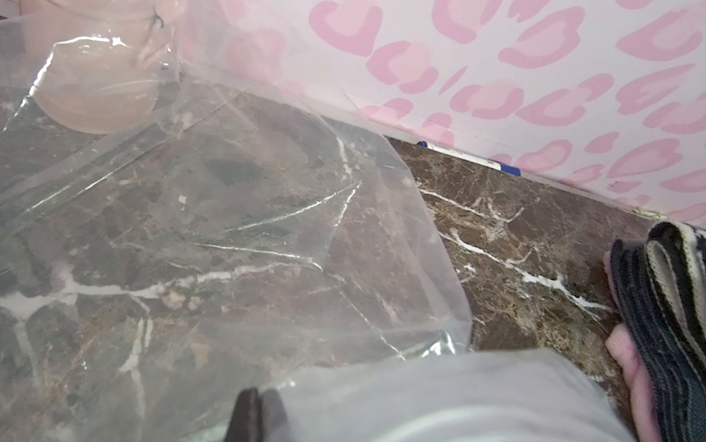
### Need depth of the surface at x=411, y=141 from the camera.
45.9 centimeters

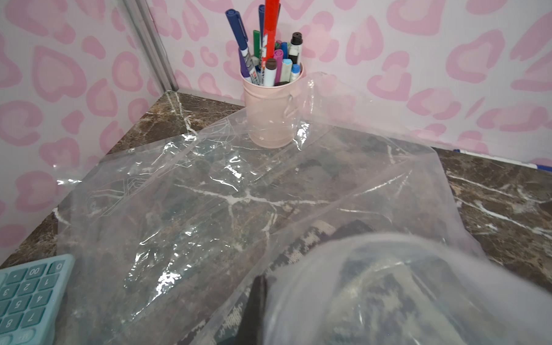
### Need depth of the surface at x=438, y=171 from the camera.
34.5 centimeters

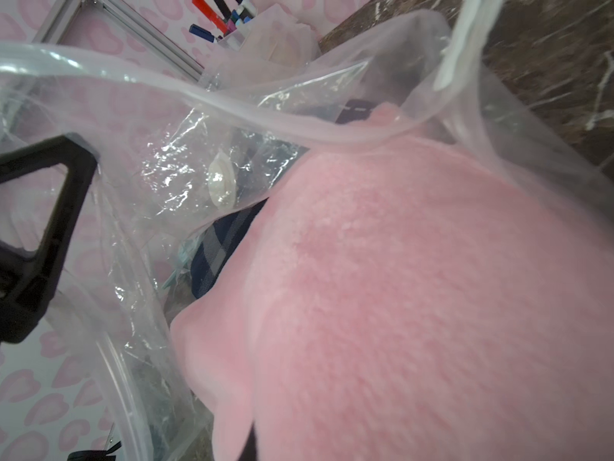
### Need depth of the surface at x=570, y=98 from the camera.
19.6 centimeters

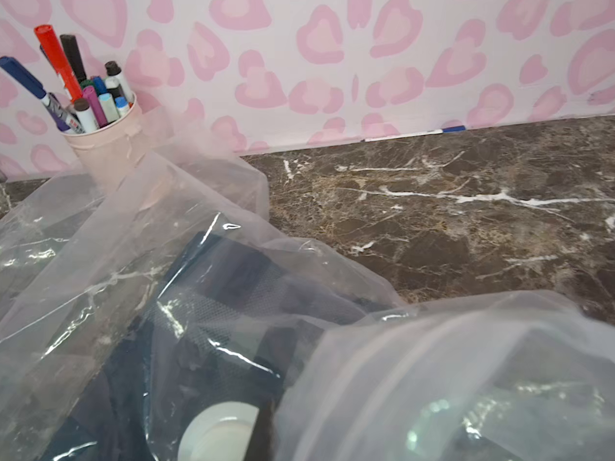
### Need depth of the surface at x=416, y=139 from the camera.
46.9 centimeters

